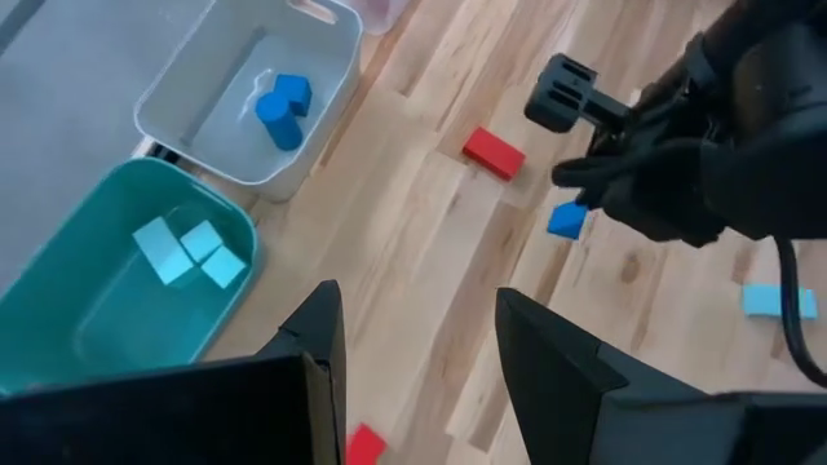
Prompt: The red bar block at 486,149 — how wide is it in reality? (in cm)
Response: Roughly 3.2 cm.

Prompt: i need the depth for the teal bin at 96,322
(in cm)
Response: It's 38.6 cm away.

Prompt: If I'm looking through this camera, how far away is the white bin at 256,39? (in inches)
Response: Around 17.8 in.

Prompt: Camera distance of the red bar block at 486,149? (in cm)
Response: Maybe 43.0 cm.

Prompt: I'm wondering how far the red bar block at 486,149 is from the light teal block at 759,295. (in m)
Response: It comes to 0.311 m.

